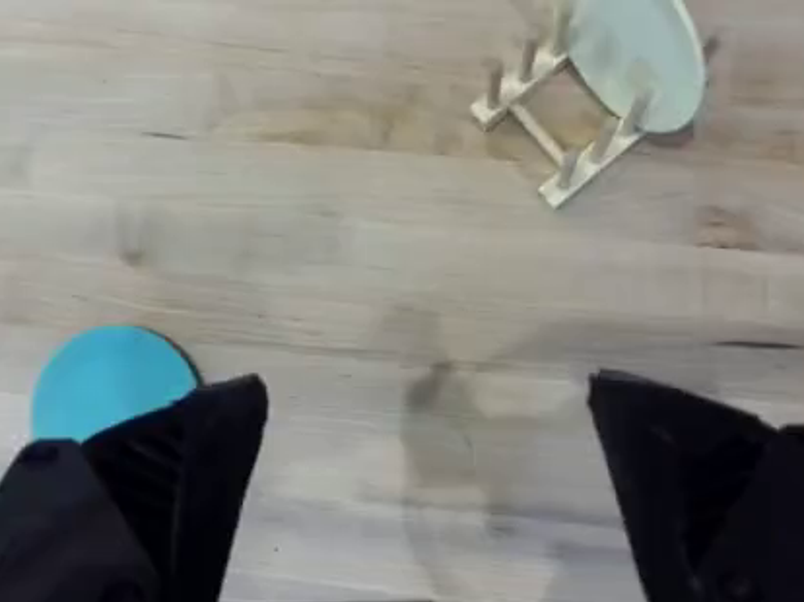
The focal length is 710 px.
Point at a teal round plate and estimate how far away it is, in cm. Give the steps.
Position in the image: (117, 375)
Opposite edges: (34, 406), (176, 348)
Apparent size = sqrt((176 - 34)^2 + (406 - 348)^2) = 153 px
Physical size ≈ 10.4 cm
Depth = focal length * physical size / apparent size = 710 * 10.4 / 153 = 48.3 cm
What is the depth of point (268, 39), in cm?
47.3
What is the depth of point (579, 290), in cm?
44.9
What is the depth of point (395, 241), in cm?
46.0
